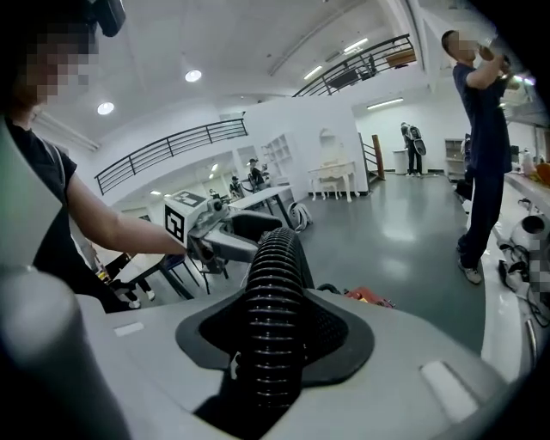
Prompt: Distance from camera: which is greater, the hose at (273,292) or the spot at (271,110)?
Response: spot at (271,110)

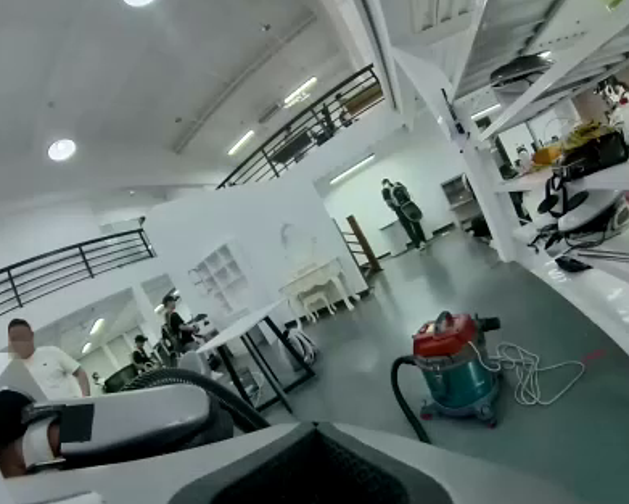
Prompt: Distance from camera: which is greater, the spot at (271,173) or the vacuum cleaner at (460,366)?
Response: spot at (271,173)

